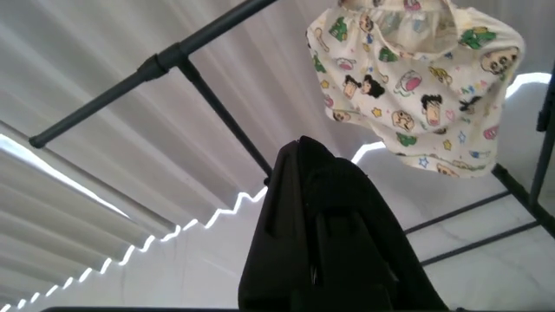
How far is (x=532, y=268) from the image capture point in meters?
0.955

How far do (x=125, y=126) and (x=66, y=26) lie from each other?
1.427 feet

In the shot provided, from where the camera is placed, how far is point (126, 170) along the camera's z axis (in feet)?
4.653

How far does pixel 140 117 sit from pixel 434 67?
3.743ft

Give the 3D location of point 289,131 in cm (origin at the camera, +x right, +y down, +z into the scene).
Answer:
(7.3, -13.5, 146.9)

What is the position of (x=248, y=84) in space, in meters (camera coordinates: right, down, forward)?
(-0.117, -0.319, 1.239)

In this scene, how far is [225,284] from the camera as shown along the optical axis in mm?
1442

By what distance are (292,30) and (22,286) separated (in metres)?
2.400

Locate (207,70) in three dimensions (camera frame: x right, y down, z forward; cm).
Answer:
(-27.6, -35.5, 115.4)

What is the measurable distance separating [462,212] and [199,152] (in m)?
1.216

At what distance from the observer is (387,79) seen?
1.897 ft

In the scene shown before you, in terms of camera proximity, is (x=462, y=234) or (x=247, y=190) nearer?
(x=462, y=234)

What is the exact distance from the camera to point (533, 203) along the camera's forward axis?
3.334ft

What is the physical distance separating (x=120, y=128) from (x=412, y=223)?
4.425 ft

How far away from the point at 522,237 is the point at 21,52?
74.30 inches

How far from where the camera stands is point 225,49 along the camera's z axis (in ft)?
3.646

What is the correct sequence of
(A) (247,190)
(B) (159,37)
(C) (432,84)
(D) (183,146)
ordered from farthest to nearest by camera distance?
1. (A) (247,190)
2. (D) (183,146)
3. (B) (159,37)
4. (C) (432,84)

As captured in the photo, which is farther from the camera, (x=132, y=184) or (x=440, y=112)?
(x=132, y=184)

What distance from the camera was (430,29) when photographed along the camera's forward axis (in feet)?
1.513

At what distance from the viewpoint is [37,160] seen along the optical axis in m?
1.269

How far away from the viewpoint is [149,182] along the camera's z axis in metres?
1.511

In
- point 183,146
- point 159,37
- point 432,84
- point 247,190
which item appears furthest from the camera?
point 247,190

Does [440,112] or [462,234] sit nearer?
[440,112]
